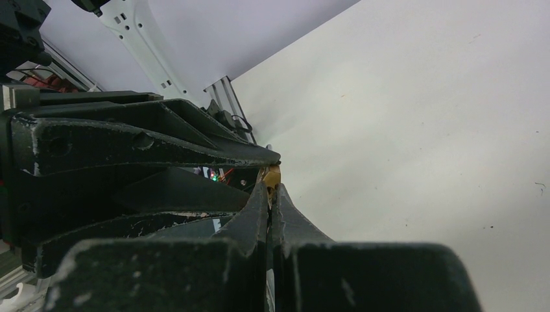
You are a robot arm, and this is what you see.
Relative to the spot at pixel (468,225), how far back does the spot at pixel (282,71) sit? Close to 35.4 cm.
Relative to the spot at pixel (499,233), how far back does the spot at pixel (384,210) sit? Close to 7.3 cm.
Relative to the spot at pixel (523,197), how far back does the spot at pixel (234,32) sit? Close to 39.2 cm.
Now find how far the spot at pixel (282,71) is from the spot at pixel (384,210). 44.0 cm
Depth of the spot at pixel (208,130) from the viewer? Roughly 18.2 cm from the viewpoint.
How much is the distance from the spot at pixel (523,197) to the spot at pixel (499,233)? It comes to 5.7 cm.
